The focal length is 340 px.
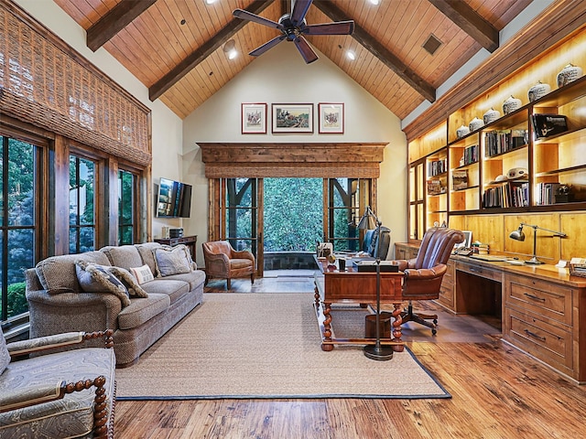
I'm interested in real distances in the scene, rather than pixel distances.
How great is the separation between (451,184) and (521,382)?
11.0 feet

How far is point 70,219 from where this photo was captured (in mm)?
3910

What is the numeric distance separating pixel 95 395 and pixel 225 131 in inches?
250

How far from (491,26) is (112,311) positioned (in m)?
4.86

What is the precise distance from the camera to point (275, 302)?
5.09 m

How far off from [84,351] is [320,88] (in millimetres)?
6564

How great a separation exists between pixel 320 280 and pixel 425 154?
3.84 metres

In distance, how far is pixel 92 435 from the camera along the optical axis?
1450 mm

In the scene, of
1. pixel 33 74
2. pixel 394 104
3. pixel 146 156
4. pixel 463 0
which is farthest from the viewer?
pixel 394 104

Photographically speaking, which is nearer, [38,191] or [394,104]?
[38,191]

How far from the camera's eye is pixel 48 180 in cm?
349

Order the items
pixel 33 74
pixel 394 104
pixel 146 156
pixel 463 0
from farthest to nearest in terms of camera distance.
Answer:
pixel 394 104, pixel 146 156, pixel 463 0, pixel 33 74

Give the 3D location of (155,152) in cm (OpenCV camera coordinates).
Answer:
(-236, -115, 591)

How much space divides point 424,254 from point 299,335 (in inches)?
72.2

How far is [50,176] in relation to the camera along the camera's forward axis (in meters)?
3.51

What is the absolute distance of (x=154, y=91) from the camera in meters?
5.62

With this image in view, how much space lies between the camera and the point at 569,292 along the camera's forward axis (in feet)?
8.45

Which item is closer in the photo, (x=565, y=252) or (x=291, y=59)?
(x=565, y=252)

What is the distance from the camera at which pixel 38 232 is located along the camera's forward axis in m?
3.41

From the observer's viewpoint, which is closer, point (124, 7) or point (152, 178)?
point (124, 7)

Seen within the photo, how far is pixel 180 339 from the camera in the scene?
11.5ft

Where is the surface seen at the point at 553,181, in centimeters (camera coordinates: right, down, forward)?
(263, -38, 348)

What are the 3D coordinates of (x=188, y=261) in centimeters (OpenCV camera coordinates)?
(-153, 61, 504)
